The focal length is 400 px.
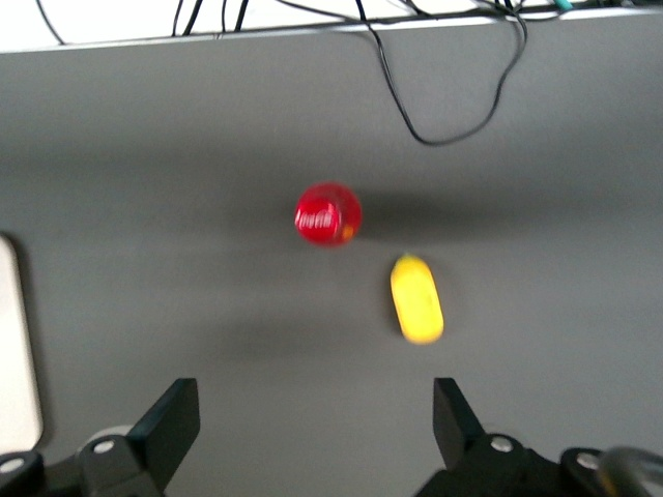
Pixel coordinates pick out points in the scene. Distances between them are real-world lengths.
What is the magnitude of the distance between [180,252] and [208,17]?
24.1 centimetres

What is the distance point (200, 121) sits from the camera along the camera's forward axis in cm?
40.8

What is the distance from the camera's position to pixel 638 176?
0.395 metres

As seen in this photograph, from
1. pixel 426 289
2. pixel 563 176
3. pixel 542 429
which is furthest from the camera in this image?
pixel 542 429

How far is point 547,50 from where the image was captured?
0.385m

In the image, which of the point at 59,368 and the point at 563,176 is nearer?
the point at 563,176

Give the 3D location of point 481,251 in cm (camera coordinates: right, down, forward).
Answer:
(14.9, 0.2, 41.0)

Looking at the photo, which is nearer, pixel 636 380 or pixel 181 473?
pixel 636 380

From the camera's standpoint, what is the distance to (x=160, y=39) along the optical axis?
40.1 cm

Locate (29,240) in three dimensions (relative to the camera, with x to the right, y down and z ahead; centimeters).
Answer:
(-33.3, -0.9, 43.0)

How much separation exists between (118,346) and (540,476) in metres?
0.455

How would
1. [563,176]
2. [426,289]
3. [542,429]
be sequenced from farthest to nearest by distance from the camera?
[542,429]
[563,176]
[426,289]

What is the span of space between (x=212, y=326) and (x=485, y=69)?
1.263 ft

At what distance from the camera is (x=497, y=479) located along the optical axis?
8.0 centimetres

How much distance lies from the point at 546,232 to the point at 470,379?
173 millimetres

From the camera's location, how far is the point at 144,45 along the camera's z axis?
40.0 cm

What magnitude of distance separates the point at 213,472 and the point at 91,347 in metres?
0.197

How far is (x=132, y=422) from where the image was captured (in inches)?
17.67

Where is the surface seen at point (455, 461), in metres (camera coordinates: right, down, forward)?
(0.031, 0.056, 0.105)

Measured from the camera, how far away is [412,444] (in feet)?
1.436

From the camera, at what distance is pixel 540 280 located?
411mm

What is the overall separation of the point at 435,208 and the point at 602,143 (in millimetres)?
176

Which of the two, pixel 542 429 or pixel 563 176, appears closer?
pixel 563 176
